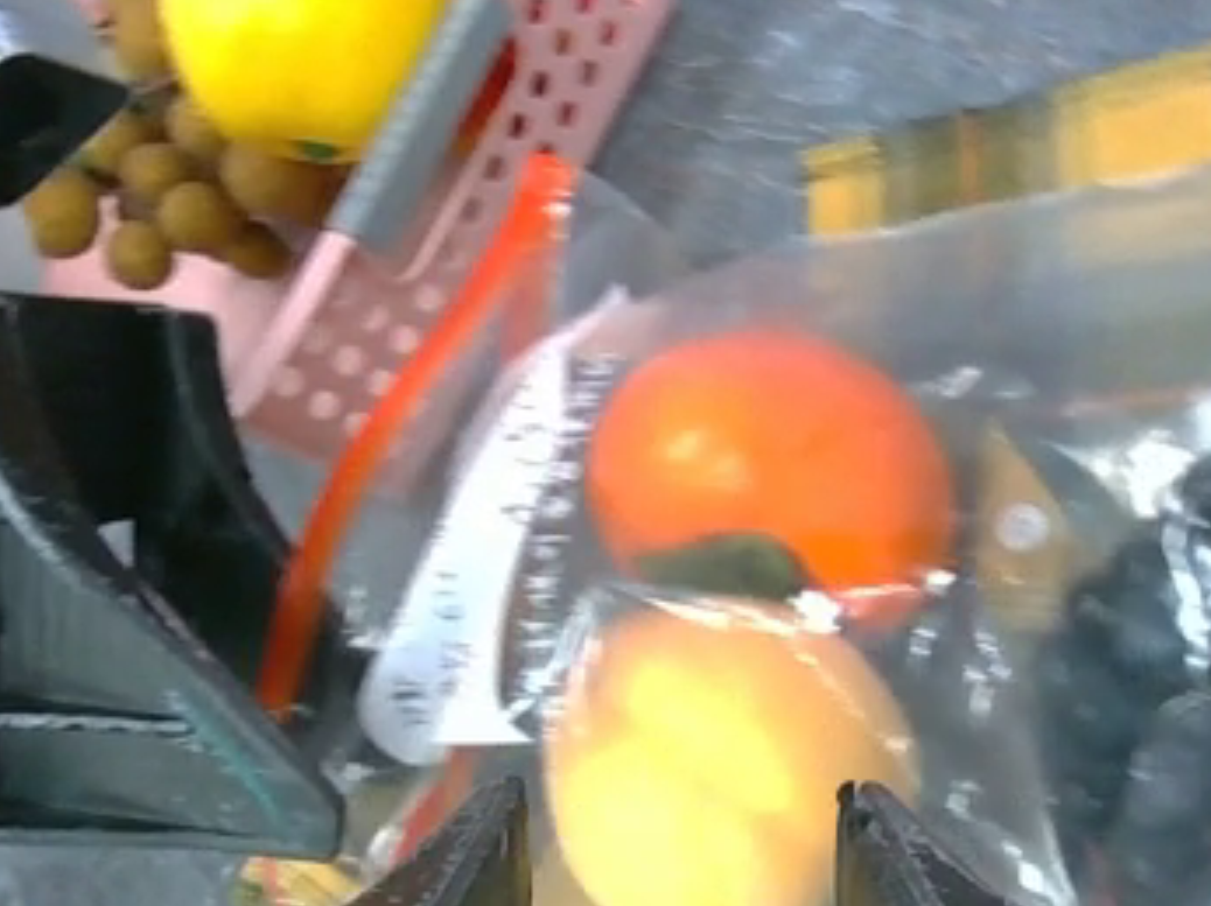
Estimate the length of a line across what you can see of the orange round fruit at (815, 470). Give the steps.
Real size ≈ 8.2 cm
Endpoints: (598, 424), (951, 499)
Apparent size = √((951 - 598)² + (499 - 424)²) = 361 px
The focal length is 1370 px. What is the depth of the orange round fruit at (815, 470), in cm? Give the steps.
Depth = focal length × real size / apparent size = 1370 × 8.2 / 361 = 31.1 cm
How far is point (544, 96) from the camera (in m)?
0.414
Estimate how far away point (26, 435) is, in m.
0.245
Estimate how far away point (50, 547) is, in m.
0.240
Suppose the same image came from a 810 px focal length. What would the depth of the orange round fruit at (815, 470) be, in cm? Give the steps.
Depth = focal length × real size / apparent size = 810 × 8.2 / 361 = 18.4 cm
